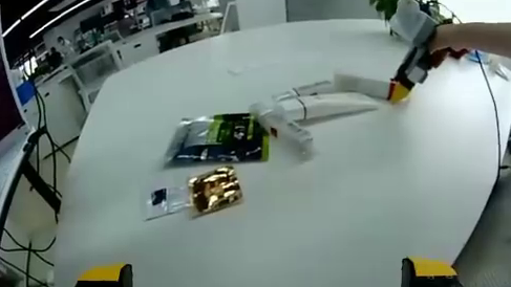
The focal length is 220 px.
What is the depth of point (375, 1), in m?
0.770
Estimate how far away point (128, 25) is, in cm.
299.5
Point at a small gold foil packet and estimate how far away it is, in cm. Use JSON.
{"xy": [214, 190], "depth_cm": 26.5}
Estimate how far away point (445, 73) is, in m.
0.521
